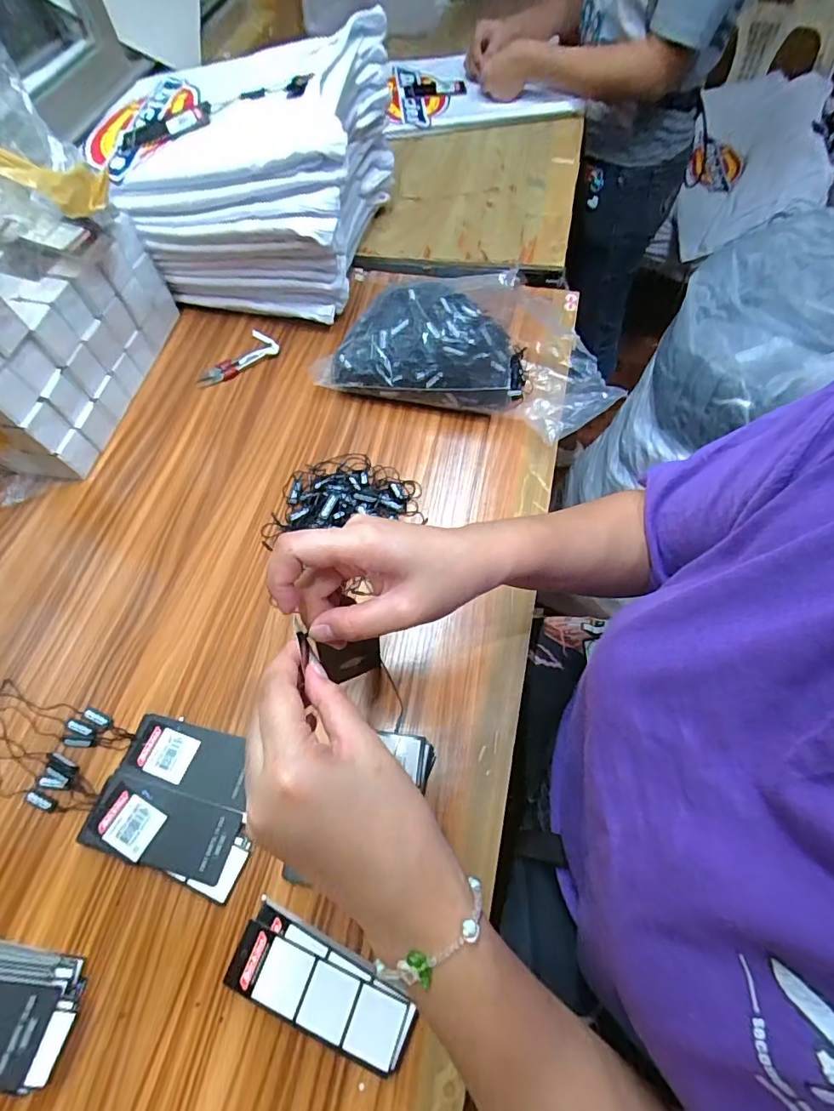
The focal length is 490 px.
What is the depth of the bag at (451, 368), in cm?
55.0
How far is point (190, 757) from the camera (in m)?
0.40
